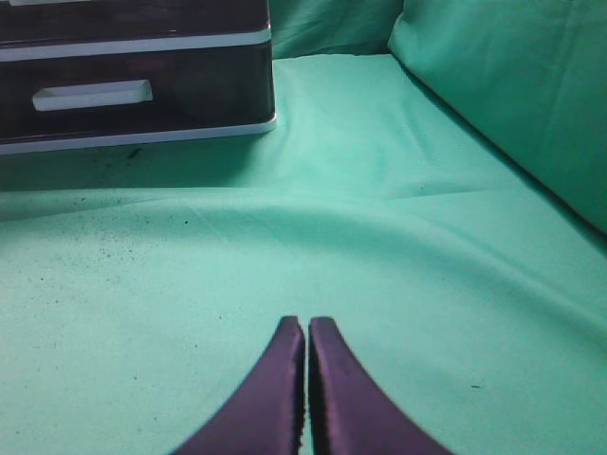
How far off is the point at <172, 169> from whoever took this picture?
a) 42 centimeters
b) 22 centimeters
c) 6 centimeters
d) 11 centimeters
a
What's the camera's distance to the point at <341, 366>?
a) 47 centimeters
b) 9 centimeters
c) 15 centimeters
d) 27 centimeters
b
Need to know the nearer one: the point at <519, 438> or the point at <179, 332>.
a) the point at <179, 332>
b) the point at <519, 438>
b
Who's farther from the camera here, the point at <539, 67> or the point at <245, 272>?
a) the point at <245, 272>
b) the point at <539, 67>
b
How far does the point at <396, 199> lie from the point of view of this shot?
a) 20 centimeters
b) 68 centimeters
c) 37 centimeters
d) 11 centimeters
c
